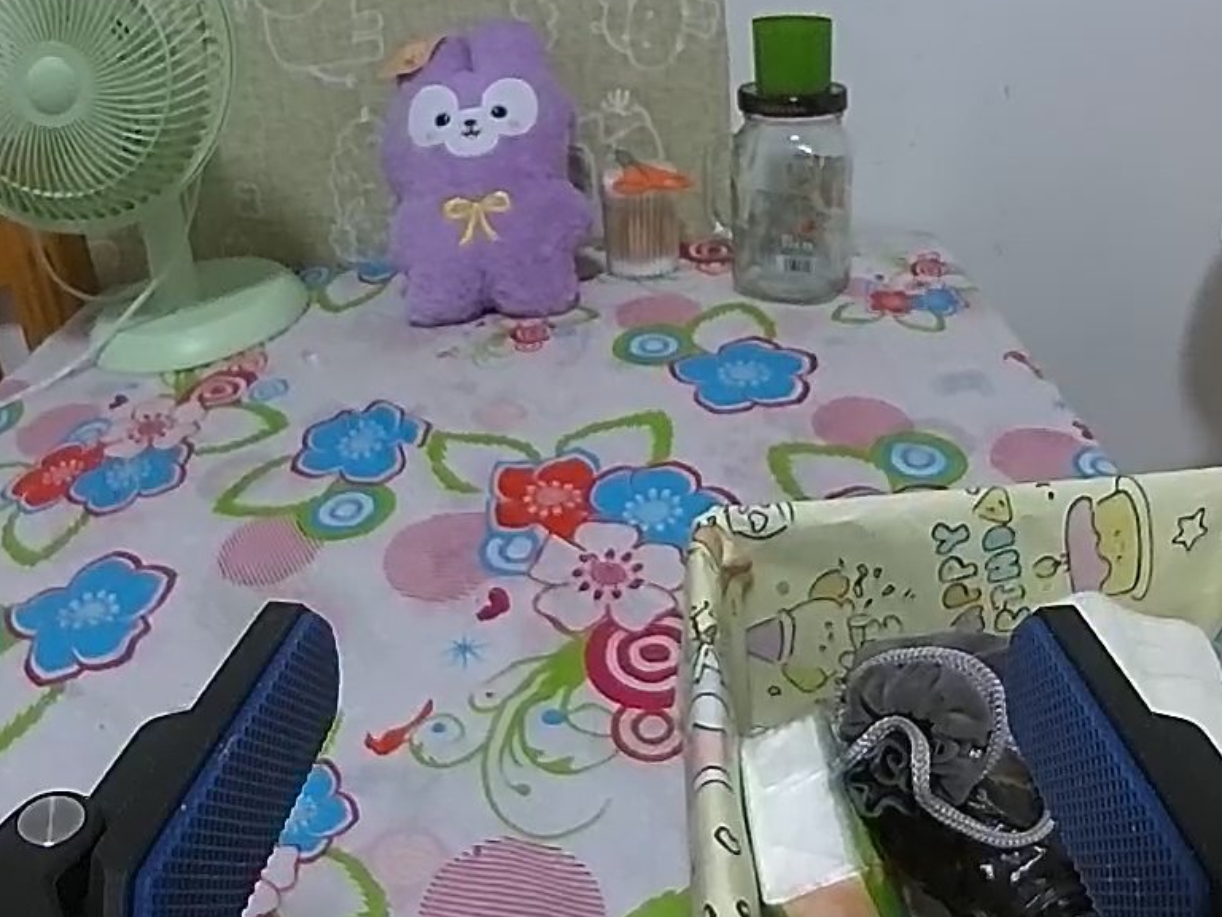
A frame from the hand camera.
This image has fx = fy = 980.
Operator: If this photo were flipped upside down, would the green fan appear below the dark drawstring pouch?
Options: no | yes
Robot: yes
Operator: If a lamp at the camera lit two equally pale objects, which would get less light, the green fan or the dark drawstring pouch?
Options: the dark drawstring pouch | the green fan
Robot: the green fan
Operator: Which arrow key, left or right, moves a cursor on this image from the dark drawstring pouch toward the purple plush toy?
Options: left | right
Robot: left
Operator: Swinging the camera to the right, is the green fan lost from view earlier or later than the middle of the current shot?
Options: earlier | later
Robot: earlier
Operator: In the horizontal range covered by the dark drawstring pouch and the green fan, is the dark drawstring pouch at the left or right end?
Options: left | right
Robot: right
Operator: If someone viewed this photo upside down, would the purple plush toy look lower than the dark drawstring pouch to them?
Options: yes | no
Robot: yes
